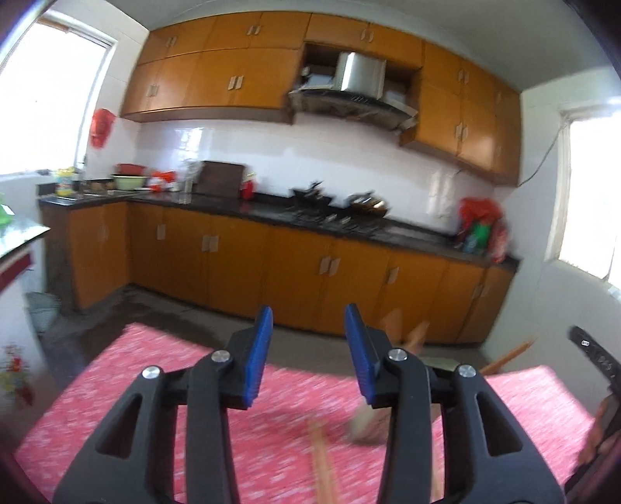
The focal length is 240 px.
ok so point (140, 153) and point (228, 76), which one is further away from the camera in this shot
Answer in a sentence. Point (140, 153) is the farther one.
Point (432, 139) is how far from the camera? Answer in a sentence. I'd estimate 1.38 meters.
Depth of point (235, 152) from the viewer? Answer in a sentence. The depth is 1.81 meters.
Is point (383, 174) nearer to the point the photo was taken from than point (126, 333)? no
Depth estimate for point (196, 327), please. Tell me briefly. Estimated at 1.38 meters.
